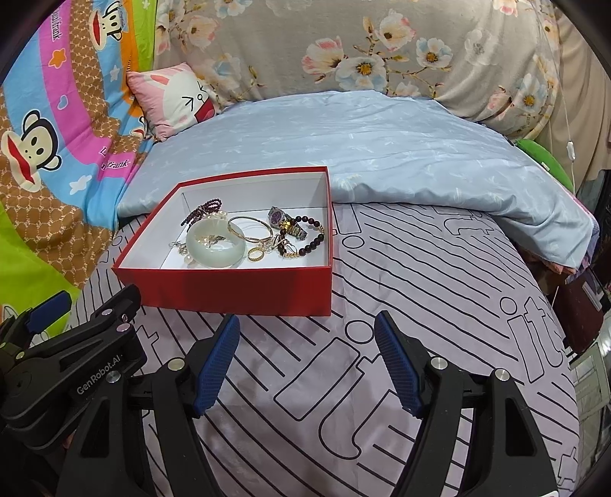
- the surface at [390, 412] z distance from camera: 0.144 m
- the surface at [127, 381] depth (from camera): 0.062 m
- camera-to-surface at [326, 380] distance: 0.169 m
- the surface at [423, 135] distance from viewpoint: 0.502 m
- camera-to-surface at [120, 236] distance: 0.339 m
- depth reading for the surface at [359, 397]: 0.157 m
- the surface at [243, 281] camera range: 0.180 m
